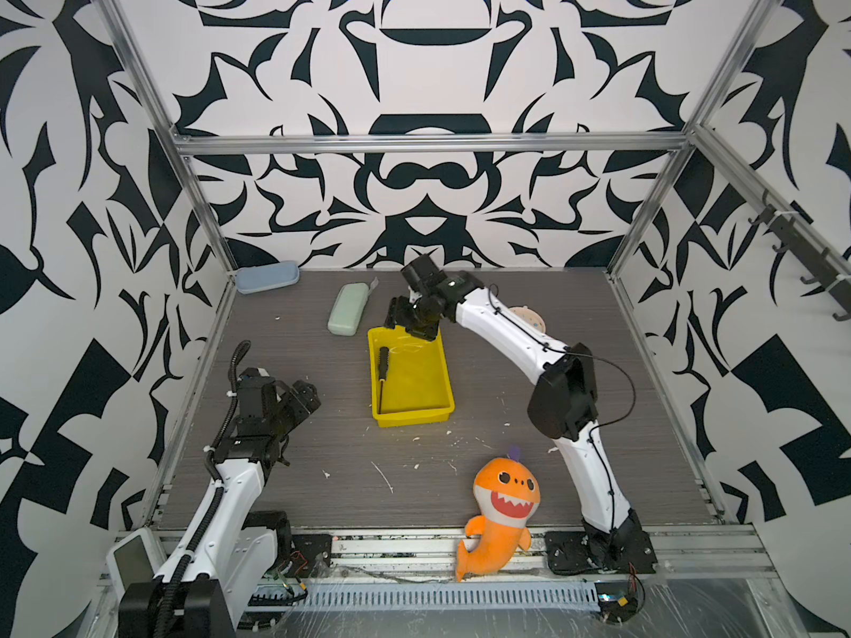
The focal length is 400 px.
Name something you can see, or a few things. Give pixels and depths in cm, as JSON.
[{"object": "black handled screwdriver", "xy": [384, 350], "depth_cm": 102.8}, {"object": "green zippered case", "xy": [347, 313], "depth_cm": 108.5}, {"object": "orange shark plush toy", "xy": [505, 487], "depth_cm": 75.2}]
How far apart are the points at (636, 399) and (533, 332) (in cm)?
16.4
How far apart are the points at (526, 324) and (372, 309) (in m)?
0.597
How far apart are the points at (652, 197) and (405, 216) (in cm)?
65.9
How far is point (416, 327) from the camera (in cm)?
83.2
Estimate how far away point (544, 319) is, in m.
1.065
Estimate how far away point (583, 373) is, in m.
0.580
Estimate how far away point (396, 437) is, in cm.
90.4
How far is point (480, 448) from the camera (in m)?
0.893
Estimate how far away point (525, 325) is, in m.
0.622
